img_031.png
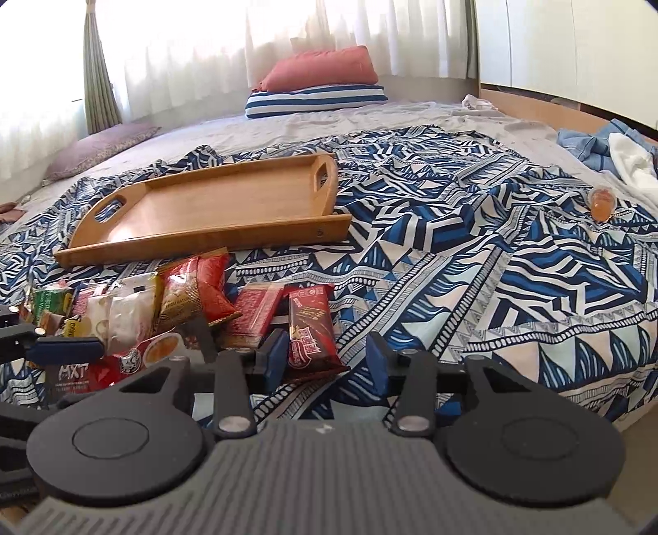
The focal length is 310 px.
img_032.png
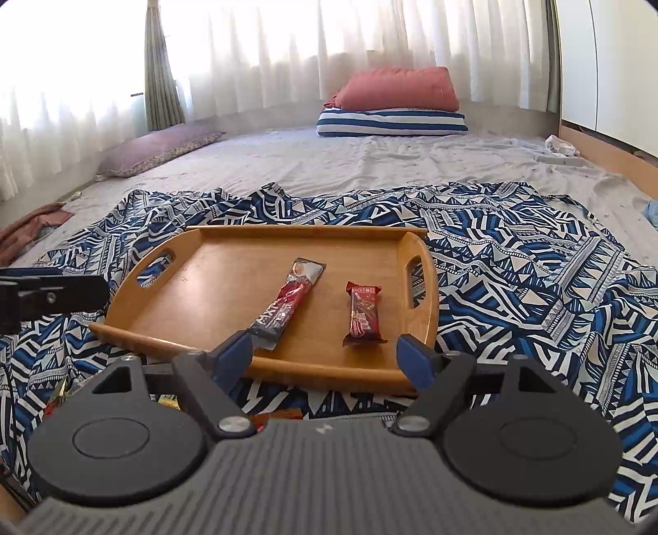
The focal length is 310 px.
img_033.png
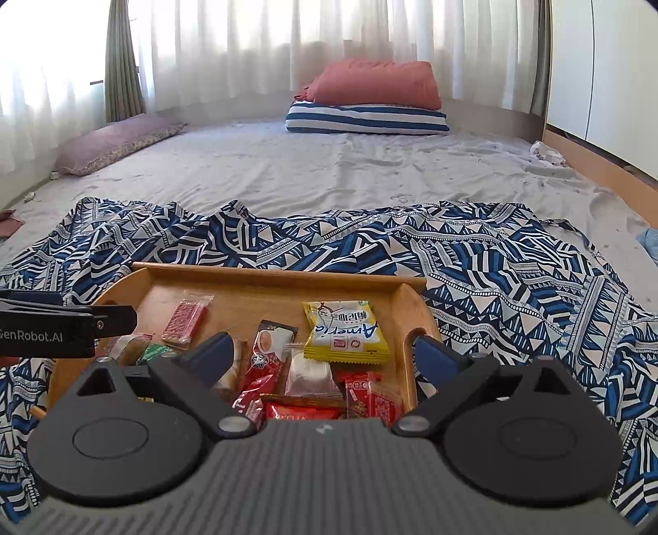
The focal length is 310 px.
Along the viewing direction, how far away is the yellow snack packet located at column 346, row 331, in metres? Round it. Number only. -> 0.27
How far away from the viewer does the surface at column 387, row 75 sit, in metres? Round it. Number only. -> 1.04
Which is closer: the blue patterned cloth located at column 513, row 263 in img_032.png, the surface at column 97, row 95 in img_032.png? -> blue patterned cloth located at column 513, row 263 in img_032.png
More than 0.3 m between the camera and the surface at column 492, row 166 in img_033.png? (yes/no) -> yes
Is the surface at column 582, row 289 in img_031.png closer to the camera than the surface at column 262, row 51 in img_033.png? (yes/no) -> yes
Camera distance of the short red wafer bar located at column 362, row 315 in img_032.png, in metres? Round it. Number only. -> 0.27
